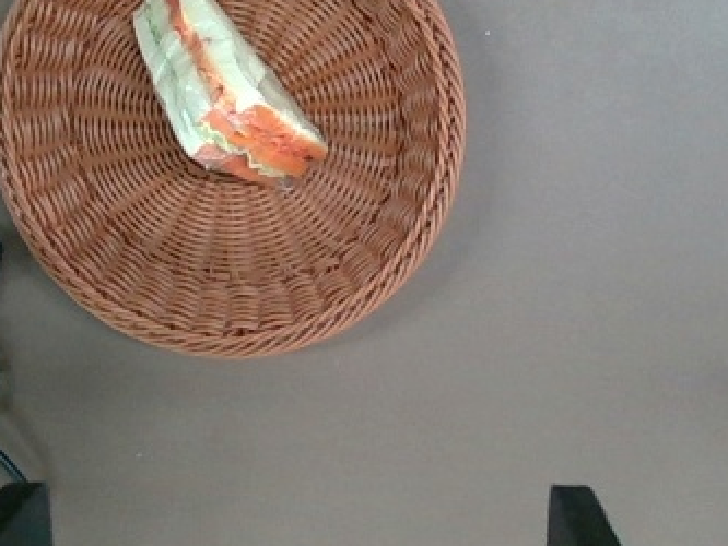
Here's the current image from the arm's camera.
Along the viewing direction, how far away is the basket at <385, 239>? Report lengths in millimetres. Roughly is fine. around 545 mm
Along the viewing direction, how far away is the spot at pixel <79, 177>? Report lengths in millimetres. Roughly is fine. around 559 mm
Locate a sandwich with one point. <224, 103>
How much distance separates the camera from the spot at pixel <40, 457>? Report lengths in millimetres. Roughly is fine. around 616 mm
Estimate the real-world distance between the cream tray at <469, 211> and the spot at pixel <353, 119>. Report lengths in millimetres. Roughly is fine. I don't see the cream tray anywhere in the frame.
